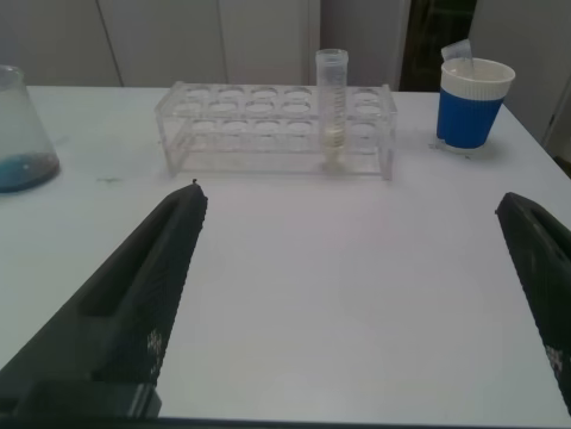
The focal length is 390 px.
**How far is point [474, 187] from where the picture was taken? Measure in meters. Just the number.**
0.389

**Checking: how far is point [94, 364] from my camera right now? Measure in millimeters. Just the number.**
69

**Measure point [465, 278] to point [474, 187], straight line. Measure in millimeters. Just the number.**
133

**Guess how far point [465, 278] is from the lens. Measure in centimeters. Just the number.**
29.7

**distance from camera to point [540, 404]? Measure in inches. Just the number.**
8.6

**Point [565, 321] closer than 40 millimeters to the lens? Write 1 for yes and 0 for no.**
0

